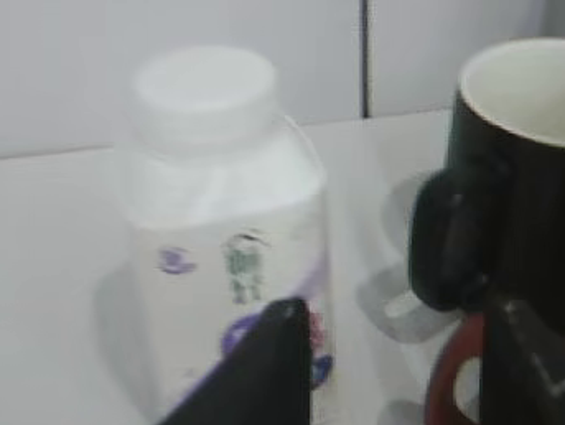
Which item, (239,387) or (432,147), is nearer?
(239,387)

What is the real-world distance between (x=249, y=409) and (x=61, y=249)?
291mm

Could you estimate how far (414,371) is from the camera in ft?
0.972

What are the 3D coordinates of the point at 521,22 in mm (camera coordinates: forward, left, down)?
(423, -129, -103)

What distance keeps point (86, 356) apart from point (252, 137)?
0.132 metres

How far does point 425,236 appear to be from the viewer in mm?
265

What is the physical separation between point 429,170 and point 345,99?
6.7cm

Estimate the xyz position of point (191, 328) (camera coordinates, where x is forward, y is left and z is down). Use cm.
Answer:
(23.9, 2.5, 3.2)

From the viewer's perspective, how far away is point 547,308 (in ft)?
0.943

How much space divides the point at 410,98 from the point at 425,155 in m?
0.046

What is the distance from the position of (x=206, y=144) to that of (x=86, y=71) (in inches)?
8.20

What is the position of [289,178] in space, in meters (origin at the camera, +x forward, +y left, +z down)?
(0.228, -0.002, -0.009)

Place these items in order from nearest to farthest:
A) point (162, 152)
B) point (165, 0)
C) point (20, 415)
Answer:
1. point (162, 152)
2. point (20, 415)
3. point (165, 0)

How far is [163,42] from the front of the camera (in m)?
0.402

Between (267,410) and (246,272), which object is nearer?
(267,410)

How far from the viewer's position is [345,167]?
0.405 m

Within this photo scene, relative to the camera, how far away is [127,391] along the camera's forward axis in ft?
0.981

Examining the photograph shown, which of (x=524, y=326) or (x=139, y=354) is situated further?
(x=139, y=354)

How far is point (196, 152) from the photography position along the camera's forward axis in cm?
21.9

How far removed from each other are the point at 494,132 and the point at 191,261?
0.363 feet

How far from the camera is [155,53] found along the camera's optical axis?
405 millimetres

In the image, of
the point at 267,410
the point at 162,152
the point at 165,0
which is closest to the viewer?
the point at 267,410

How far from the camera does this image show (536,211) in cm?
26.8
